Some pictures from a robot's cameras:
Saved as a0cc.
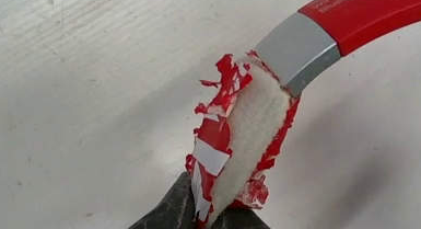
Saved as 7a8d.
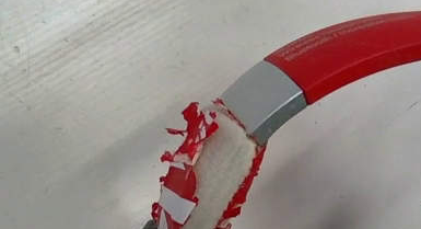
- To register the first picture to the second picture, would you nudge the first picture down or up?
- Down.
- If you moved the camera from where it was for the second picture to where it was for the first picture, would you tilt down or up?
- Down.
